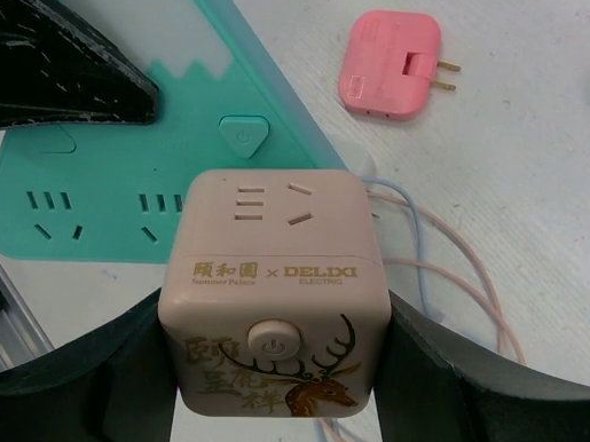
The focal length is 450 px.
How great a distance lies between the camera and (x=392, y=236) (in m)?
0.296

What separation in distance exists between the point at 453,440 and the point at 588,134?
26.1 centimetres

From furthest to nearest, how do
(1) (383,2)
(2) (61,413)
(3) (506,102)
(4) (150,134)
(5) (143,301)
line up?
(1) (383,2) → (3) (506,102) → (4) (150,134) → (5) (143,301) → (2) (61,413)

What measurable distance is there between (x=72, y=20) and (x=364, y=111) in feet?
0.687

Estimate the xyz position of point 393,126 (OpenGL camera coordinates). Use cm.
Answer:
(6.5, 6.2, -30.2)

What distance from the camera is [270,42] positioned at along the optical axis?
0.331 meters

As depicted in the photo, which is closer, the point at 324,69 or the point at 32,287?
the point at 324,69

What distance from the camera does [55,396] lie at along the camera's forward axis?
0.060 metres

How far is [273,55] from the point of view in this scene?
0.329m

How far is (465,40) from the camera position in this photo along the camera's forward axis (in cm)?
29.4

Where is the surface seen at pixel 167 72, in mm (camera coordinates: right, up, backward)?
(-38, 44, -134)

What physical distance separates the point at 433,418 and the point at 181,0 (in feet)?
0.392

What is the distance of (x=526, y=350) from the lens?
269mm

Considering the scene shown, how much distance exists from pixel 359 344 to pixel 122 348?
0.053m

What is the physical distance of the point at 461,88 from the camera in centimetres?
29.2

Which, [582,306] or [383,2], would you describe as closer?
[582,306]

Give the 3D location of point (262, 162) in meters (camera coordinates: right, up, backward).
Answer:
(-0.010, 0.019, -0.147)

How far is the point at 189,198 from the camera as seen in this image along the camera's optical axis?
127 mm

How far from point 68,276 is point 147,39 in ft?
0.965

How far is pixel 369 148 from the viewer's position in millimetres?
305

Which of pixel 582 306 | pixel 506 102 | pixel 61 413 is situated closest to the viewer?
pixel 61 413

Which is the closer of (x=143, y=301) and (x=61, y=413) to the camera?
(x=61, y=413)

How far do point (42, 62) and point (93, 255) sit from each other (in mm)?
76
